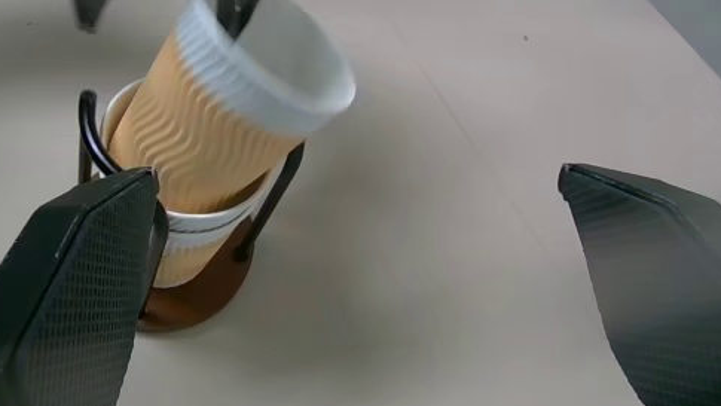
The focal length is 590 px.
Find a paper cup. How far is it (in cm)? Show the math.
Location: (220, 109)
Opposite edges: (165, 43), (285, 155)
Size in pixels = sqrt((285 - 165)**2 + (155 - 43)**2) = 164 px
Physical size ~ 6.3 cm
Distance from the camera = focal length * physical size / size in pixels = 590 * 6.3 / 164 = 22.7 cm
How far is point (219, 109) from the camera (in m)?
0.208
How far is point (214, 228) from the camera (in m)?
0.251
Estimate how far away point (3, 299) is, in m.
0.062
